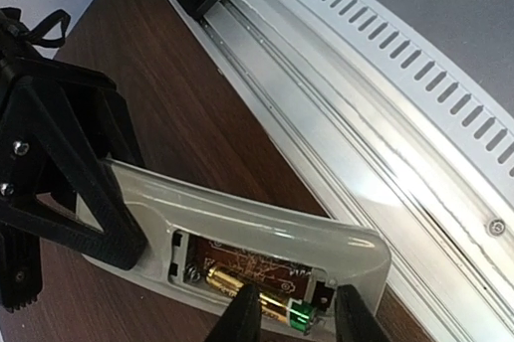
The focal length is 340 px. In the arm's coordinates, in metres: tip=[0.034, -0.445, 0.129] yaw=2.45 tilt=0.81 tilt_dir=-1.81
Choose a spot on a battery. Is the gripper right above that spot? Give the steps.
Battery: pixel (293, 312)
Going straight down, the gripper lands at: (314, 291)
Offset right in the image: about -0.006 m
Offset up in the image: about -0.007 m
Image right, in the arm's axes = (cos(yaw), sin(yaw)) = (cos(2.45), sin(2.45)) = (-0.770, 0.638)
Image up, in the arm's axes = (-sin(yaw), cos(yaw)) = (-0.638, -0.770)
Move = offset right * image right + offset up * image up = -0.006 * (-0.770, 0.638) + (-0.007) * (-0.638, -0.770) = (0.009, 0.002) m
Target = tip + move = (0.034, -0.445) + (0.009, 0.002) = (0.043, -0.443) m
Length of the move = sqrt(0.009^2 + 0.002^2) = 0.009 m
Lined up (within 0.02 m)? 0.009 < 0.02, so yes
